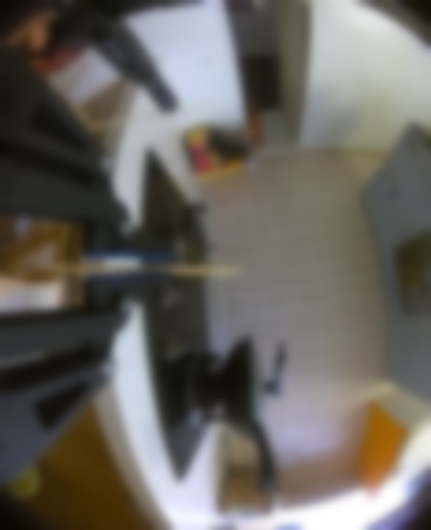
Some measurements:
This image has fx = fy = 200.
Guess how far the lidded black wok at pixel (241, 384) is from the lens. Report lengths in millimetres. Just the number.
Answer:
375
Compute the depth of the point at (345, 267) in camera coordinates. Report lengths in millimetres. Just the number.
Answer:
722
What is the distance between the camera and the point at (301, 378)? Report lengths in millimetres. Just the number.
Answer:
677
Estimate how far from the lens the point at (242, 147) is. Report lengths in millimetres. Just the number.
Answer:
737
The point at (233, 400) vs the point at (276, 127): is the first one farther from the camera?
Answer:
no
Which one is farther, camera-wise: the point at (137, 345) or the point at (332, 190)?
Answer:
point at (332, 190)
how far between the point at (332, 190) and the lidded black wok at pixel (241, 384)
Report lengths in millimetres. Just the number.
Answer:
871
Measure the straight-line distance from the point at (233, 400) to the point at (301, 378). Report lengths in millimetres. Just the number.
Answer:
465
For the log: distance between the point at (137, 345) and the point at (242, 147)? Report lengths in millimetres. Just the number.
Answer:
796
